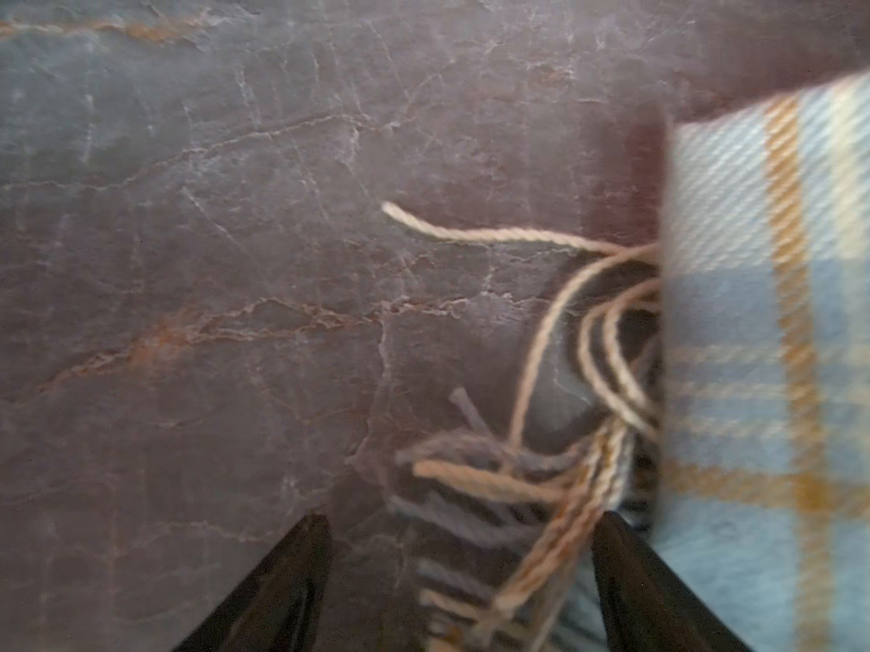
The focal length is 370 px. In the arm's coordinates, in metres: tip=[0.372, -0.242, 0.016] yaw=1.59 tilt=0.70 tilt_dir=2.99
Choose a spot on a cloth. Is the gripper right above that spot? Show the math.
Cloth: pixel (781, 524)
Going straight down, the gripper lands at: (456, 520)
Gap right in the picture ~ 0.070 m
Gap up in the picture ~ 0.005 m
Picture right, in the arm's axes = (cos(yaw), sin(yaw)) = (cos(1.59), sin(1.59)) = (-0.019, 1.000)
Picture up, in the arm's axes = (-sin(yaw), cos(yaw)) = (-1.000, -0.019)
Move = gap right * picture right + gap up * picture up = 0.070 * (-0.019, 1.000) + 0.005 * (-1.000, -0.019) = (-0.006, 0.070) m
Target = tip + move = (0.372, -0.242) + (-0.006, 0.070) = (0.366, -0.172) m
Length of the move = sqrt((-0.006)**2 + 0.070**2) = 0.070 m
Lined up (within 0.02 m)? 0.070 >= 0.02, so no
